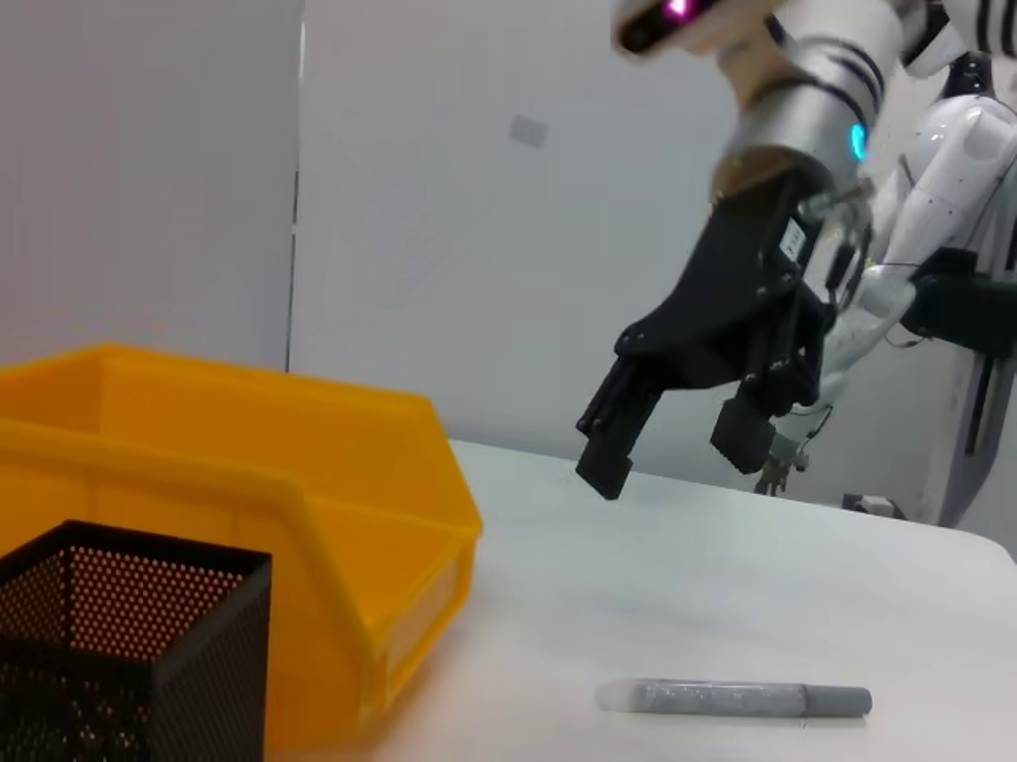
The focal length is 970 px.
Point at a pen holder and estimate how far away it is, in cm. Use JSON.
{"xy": [126, 635], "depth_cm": 32.2}
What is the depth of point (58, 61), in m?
0.551
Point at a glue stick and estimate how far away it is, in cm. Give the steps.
Position in the image: (736, 696)
Edge pixels: (596, 694), (871, 703)
Apparent size = √((871 - 596)² + (703 - 694)²) = 275 px
Actual size ≈ 12.8 cm
Distance = focal length · actual size / apparent size = 970 · 12.8 / 275 = 45.1 cm
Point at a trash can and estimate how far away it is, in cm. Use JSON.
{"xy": [207, 462], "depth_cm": 35.5}
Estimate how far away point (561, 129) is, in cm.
79.4
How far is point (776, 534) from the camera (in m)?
0.679
